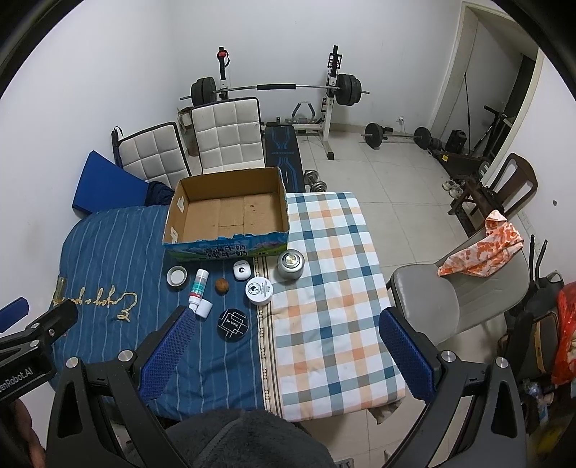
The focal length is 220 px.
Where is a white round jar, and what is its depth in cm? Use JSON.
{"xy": [259, 290], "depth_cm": 51.1}
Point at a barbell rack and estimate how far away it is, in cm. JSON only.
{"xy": [277, 88], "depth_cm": 148.2}
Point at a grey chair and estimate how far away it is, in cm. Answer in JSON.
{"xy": [450, 295], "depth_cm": 80.2}
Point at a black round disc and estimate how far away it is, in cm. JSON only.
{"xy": [233, 323], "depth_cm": 47.2}
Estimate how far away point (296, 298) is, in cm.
53.1
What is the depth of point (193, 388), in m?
0.40
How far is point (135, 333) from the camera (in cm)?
45.3
